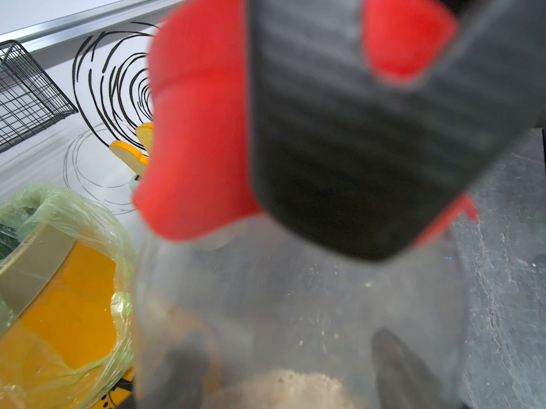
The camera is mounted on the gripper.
How much distance separates the camera from pixel [519, 215] in inches? Digits only.
Answer:
12.2
Farther one, pixel [124, 158] or pixel [497, 366]?
Answer:
pixel [124, 158]
From this vantage point, how far off is pixel [85, 131] in inches? Digits only.
Answer:
20.3
Determine whether pixel [26, 229] is positioned at a distance of less than 12 inches from the camera. Answer yes or no.
Answer:
Yes
